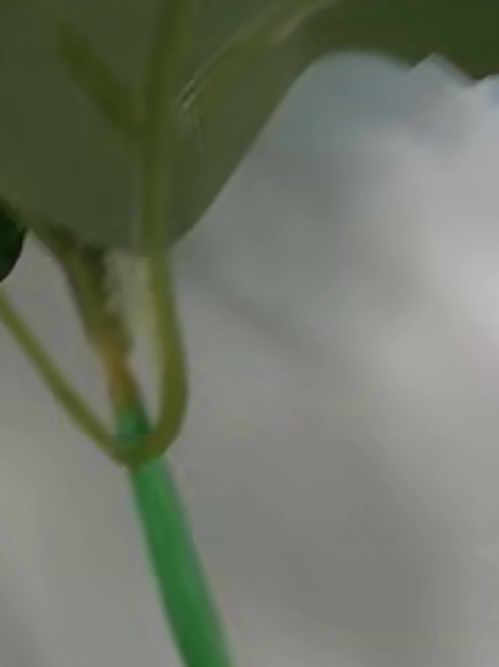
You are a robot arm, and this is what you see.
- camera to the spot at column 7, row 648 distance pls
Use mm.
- roughly 105 mm
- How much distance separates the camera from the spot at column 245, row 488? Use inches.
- roughly 4.5 in
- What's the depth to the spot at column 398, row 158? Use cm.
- roughly 12.1 cm
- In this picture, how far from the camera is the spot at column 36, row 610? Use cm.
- roughly 10.7 cm
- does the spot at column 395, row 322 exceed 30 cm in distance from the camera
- no
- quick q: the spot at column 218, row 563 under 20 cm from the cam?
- yes
